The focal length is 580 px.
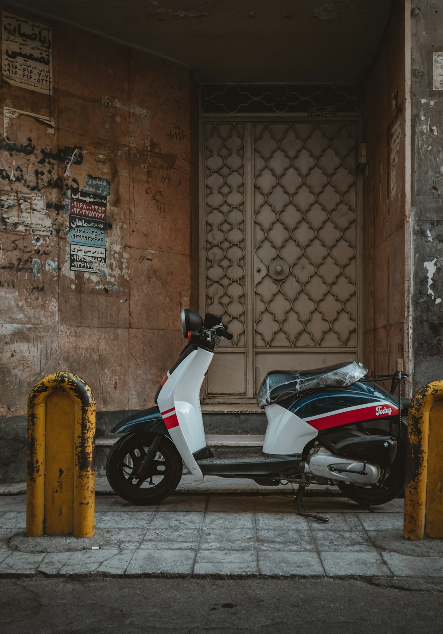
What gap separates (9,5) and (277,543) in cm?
580

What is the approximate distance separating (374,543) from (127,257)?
407cm

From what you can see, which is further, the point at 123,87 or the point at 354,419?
the point at 123,87

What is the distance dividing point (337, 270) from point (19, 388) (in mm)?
3994

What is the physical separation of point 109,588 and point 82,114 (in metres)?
5.02

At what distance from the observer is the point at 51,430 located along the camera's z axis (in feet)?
12.6

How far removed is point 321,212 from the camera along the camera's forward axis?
7.32m

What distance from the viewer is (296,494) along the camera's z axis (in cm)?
504

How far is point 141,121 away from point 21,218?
1846 mm

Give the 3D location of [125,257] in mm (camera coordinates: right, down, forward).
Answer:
(-1091, -669, 6562)

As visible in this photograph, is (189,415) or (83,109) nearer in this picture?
(189,415)

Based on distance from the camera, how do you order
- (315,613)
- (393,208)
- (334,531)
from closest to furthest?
1. (315,613)
2. (334,531)
3. (393,208)

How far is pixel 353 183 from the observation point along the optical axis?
734 cm

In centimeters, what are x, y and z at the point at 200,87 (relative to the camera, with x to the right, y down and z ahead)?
(-26, -294, 742)

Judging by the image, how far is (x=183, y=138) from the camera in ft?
22.8

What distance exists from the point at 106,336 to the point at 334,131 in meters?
3.85

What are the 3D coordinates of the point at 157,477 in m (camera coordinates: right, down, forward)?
(-0.59, 1.48, 5.34)

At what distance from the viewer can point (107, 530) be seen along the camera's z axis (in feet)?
13.4

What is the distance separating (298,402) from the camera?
14.8 feet

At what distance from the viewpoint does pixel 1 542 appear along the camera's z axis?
3826mm

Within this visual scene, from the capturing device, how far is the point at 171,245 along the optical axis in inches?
269

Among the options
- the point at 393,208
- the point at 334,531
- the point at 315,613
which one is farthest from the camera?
the point at 393,208

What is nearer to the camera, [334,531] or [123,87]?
[334,531]
